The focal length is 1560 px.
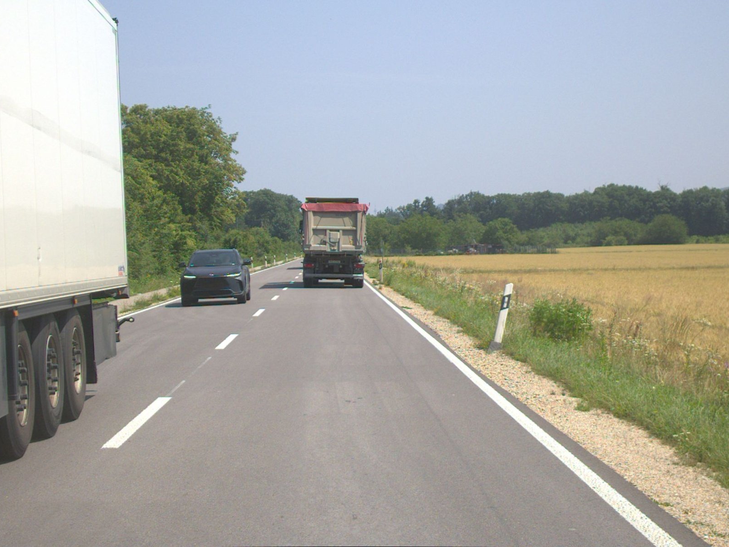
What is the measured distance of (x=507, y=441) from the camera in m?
12.6

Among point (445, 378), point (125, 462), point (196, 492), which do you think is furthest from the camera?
point (445, 378)

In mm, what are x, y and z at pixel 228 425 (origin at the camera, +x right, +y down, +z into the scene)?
(-1184, 1309, 13562)

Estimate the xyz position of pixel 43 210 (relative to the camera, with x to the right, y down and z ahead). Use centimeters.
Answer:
(-235, -46, 1138)

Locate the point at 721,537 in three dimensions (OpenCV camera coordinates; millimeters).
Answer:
(1953, 1435, 8581)

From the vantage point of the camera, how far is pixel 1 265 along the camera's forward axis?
9.98 m

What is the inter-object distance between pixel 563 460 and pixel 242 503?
289 centimetres

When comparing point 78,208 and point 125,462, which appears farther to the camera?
point 78,208

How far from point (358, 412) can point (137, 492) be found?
16.4 ft

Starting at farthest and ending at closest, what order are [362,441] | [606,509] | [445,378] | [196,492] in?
1. [445,378]
2. [362,441]
3. [196,492]
4. [606,509]

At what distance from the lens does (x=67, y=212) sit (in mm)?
12396

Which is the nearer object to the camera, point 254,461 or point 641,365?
point 254,461

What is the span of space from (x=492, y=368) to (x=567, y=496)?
11.0 meters

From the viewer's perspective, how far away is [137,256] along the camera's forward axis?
1667 centimetres

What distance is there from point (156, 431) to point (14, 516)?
13.5 ft

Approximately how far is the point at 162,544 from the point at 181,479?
240 cm

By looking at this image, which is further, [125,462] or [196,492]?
[125,462]

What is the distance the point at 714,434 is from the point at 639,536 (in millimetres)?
4103

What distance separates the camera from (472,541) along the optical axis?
8.28m

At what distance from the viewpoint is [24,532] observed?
841 cm

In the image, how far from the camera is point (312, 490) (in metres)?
9.98

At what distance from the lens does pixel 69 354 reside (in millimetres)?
12924

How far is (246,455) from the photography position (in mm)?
11487
